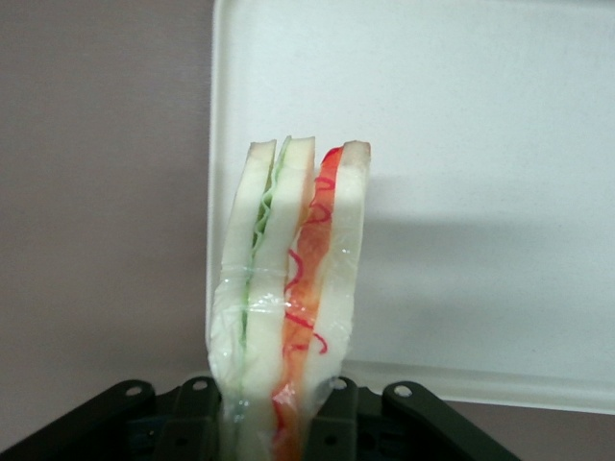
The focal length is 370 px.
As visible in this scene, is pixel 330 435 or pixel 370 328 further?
pixel 370 328

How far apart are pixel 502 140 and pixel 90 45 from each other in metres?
0.26

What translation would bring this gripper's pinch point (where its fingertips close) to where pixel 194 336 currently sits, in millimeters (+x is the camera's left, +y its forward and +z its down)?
(72, 108, 21)

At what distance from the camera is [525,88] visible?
22.8 centimetres

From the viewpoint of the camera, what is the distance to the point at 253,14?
22.2cm

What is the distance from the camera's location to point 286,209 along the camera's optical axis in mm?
126

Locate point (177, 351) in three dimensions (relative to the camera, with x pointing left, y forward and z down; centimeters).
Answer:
(9.8, 27.4, 8.5)

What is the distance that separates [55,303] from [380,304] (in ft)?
0.77

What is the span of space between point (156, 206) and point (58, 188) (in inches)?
2.66

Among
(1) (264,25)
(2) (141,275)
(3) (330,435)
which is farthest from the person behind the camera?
(2) (141,275)

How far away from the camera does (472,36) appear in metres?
0.22

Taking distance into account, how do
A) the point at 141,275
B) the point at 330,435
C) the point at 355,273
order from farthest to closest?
the point at 141,275 → the point at 355,273 → the point at 330,435

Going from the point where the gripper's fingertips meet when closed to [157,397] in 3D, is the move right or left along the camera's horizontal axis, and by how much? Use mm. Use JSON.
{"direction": "left", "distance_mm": 33}

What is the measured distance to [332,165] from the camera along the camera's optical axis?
0.451ft

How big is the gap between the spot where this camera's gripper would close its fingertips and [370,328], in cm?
11.5

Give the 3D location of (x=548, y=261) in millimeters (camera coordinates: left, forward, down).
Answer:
(-161, 250, 18)

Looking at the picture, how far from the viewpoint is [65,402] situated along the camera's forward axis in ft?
0.94

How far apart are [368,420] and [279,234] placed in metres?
0.06

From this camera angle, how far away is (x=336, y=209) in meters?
0.13

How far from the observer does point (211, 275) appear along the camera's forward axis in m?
0.25

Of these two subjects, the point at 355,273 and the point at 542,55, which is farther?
the point at 542,55

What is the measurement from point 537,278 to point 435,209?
87 mm

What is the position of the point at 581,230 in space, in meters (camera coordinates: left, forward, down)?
(-0.180, 0.245, -0.003)

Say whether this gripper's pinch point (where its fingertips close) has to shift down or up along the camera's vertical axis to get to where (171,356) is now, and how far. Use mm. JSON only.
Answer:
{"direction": "down", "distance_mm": 38}

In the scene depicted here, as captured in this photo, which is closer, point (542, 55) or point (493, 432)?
point (542, 55)

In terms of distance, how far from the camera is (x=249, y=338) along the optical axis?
0.11 metres

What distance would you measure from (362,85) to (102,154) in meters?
0.17
